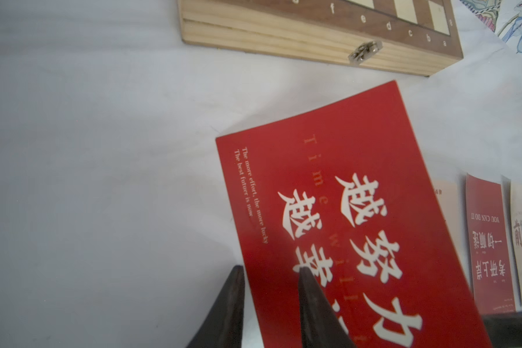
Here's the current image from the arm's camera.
[request] Which way, up or down in its own camera frame, should the end effector shift to point directly at the red card at (347, 195)?
[reply] up
[request] The red card at (347, 195): how far in front of the fingers, along the direction the hand points?
[reply] about 0.5 in
[request] By how much, and which way, is the red card at (347, 195) off to the side of the gripper?
[reply] 1.3 in right
